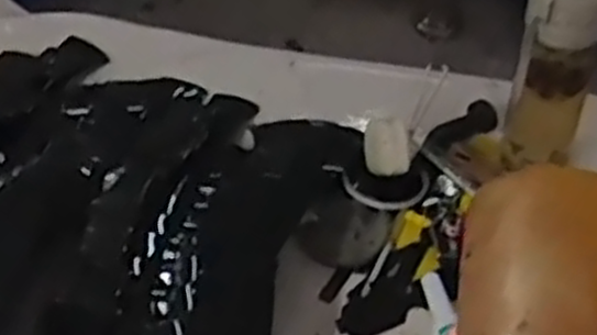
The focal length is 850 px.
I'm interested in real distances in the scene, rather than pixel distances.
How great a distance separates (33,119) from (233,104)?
19.0 centimetres

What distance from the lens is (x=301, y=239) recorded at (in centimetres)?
76.1

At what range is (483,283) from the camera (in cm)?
25.9

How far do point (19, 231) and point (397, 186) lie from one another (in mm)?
342

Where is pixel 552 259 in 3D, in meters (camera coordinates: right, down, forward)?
(0.076, 0.028, 0.249)

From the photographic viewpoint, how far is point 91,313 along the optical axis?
654 mm

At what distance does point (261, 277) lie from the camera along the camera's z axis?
0.711m

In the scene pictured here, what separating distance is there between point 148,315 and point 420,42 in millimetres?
1430

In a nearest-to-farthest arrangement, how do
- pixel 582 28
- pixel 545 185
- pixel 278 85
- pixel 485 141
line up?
pixel 545 185
pixel 582 28
pixel 485 141
pixel 278 85

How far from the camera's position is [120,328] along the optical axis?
2.113 ft

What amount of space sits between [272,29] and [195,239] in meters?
1.416

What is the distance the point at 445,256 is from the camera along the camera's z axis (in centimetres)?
73.3

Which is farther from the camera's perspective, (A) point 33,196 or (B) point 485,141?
(B) point 485,141

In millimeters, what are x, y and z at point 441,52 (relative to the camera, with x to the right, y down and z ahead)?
(332, -267, 1969)

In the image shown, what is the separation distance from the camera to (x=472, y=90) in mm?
891

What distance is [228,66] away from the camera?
3.012 ft

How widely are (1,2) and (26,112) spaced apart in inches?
7.17

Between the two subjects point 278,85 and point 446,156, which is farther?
point 278,85

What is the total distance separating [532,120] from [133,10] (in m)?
1.548

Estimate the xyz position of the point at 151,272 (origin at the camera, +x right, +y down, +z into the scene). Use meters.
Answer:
(-0.115, 0.084, 0.687)

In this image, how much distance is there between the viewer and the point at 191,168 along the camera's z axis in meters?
0.761

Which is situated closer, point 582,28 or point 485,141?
point 582,28

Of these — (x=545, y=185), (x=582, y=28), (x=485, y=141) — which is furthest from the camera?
(x=485, y=141)
